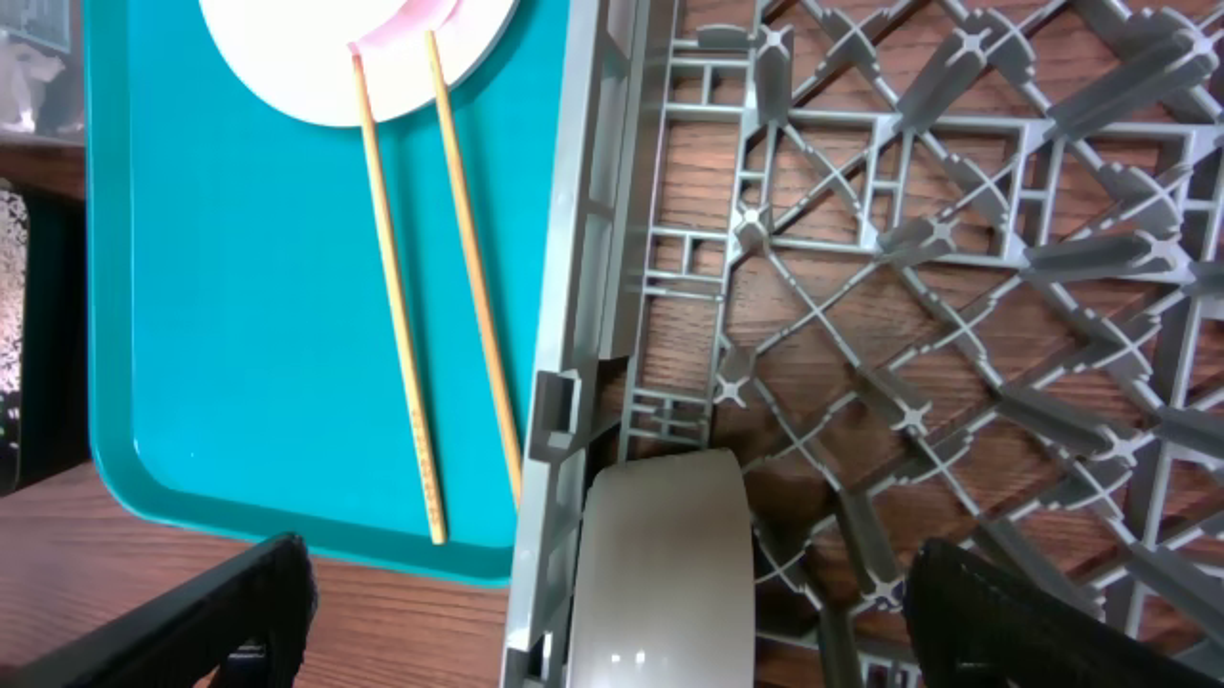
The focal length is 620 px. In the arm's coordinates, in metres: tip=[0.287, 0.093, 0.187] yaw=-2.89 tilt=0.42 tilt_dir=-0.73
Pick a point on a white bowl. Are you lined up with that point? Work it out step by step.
White bowl: pixel (660, 557)
Spot straight below the gripper: (708, 388)
Error right in the picture ≈ -0.003 m
Error up in the picture ≈ -0.031 m
Picture right, in the arm's axes = (cos(yaw), sin(yaw)) = (cos(-2.89), sin(-2.89)) = (-0.969, -0.249)
Picture up, in the arm's axes = (-sin(yaw), cos(yaw)) = (0.249, -0.969)
Move = error right × picture right + error up × picture up = -0.003 × (-0.969, -0.249) + (-0.031) × (0.249, -0.969) = (-0.005, 0.031) m
Goal = tip + move = (0.287, 0.093) + (-0.005, 0.031) = (0.282, 0.124) m
Distance to move = √((-0.005)² + 0.031²) = 0.031 m
Lined up (within 0.02 m)? 0.031 ≥ 0.02, so no
